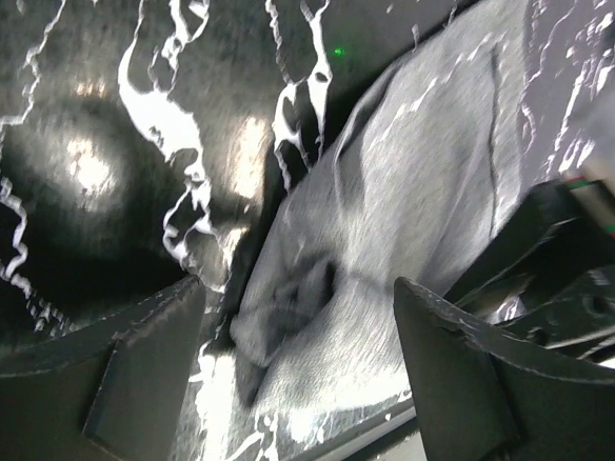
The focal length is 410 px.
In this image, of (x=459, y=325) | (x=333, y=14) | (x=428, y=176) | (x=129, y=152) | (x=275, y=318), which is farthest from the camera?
(x=428, y=176)

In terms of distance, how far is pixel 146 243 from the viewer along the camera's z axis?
0.441 ft

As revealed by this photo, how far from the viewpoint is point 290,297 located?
0.17m

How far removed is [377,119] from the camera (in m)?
0.18

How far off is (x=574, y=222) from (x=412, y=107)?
0.280 feet

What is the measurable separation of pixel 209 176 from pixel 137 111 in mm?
32

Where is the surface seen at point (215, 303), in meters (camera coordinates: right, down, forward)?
(-0.036, 0.029, 0.160)

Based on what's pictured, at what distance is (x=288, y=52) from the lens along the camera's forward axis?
0.14 m

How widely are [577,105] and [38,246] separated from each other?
0.37 m

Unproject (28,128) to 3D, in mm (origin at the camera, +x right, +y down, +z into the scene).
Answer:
(-72, -26, 104)

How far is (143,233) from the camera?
132mm

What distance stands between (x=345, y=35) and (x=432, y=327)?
0.12 meters

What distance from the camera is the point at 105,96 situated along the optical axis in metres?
0.11

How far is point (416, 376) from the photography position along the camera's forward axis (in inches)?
4.71

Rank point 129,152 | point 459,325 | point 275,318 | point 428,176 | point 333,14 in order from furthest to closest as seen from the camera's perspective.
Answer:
1. point 428,176
2. point 275,318
3. point 333,14
4. point 129,152
5. point 459,325

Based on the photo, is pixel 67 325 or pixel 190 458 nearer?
pixel 67 325

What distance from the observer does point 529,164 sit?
301mm

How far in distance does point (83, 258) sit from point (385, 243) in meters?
0.14

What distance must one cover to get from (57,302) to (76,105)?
5.9 cm

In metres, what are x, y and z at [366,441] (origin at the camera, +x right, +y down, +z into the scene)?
(0.042, 0.150, 0.290)

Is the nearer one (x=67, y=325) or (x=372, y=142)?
(x=67, y=325)

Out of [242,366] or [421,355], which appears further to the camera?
[242,366]

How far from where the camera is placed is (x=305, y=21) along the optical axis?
0.476 ft
